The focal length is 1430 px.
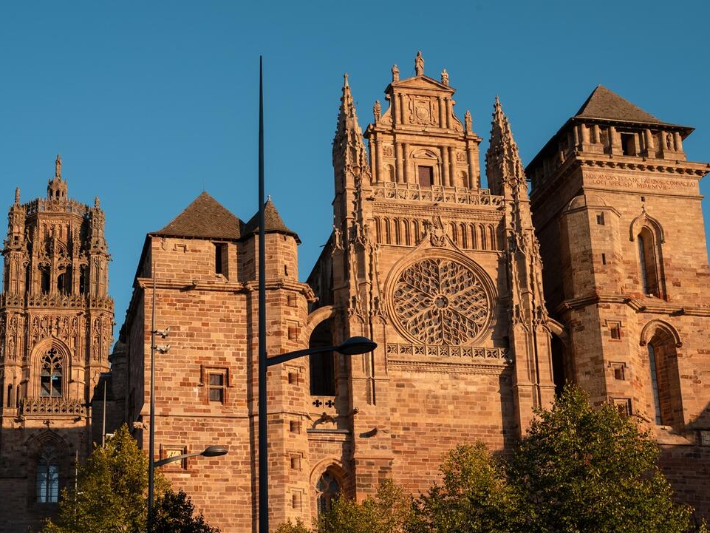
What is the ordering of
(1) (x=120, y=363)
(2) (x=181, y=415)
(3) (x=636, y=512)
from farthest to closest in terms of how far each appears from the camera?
(1) (x=120, y=363) > (2) (x=181, y=415) > (3) (x=636, y=512)

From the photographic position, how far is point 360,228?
57.1 m

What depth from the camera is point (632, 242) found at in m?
61.1

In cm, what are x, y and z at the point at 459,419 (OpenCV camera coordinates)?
(412, 600, 5613)

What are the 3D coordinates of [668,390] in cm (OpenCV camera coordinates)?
(1309, 517, 5953)

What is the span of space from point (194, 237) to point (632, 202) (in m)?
19.4

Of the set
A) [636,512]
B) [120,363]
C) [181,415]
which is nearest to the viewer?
[636,512]

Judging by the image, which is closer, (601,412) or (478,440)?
(601,412)

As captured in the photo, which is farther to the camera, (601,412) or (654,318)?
(654,318)

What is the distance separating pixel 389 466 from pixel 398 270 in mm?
8432

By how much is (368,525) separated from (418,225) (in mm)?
16343

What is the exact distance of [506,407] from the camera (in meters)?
56.7

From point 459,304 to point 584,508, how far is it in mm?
20945

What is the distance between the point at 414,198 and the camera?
59355mm

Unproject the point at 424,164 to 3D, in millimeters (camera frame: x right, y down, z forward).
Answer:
(2972, -4363, 61258)

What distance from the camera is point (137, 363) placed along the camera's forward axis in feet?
185

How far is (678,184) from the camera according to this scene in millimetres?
62936

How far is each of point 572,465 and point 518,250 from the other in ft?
66.3

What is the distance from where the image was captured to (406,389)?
56003 mm

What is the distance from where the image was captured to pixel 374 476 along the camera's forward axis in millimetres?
53294

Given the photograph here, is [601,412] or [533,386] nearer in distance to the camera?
[601,412]

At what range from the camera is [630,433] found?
134 ft

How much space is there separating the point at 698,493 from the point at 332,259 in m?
17.4
